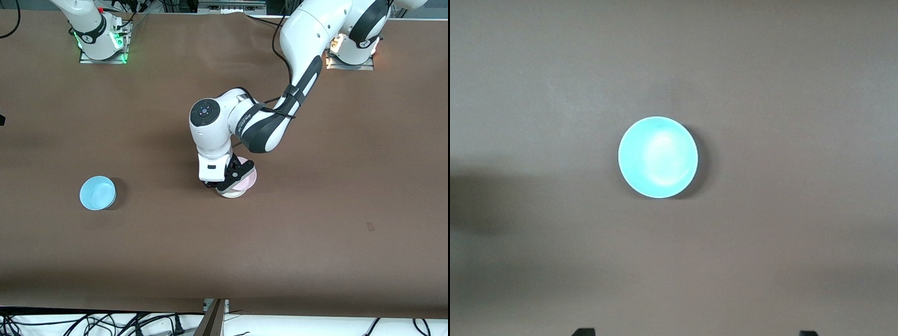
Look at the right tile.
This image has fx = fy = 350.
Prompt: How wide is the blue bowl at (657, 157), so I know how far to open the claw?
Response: 12.2cm

